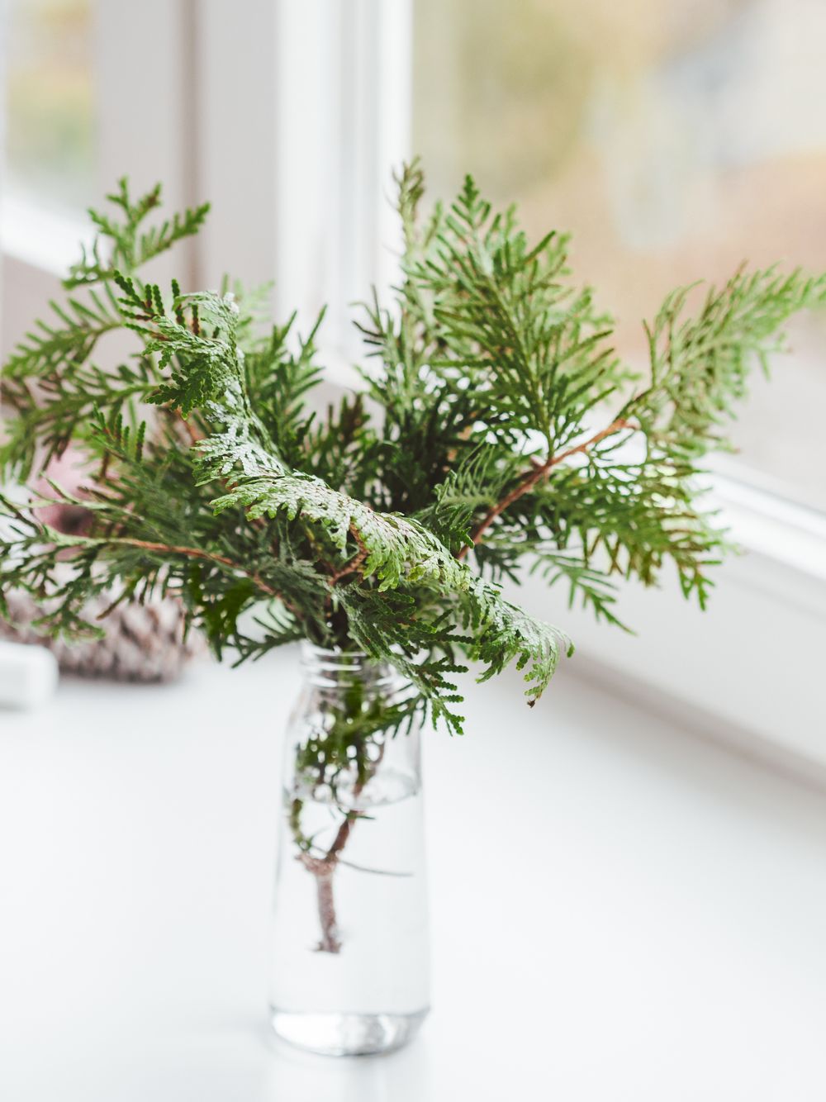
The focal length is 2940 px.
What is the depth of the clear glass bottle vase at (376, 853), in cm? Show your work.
Edge pixels: (350, 655), (350, 1055)
Real size ≈ 14.4 cm
Apparent size = 1055 − 655 = 400 px
Distance = focal length × real size ÷ apparent size = 2940 × 14.4 ÷ 400 = 105.8 cm
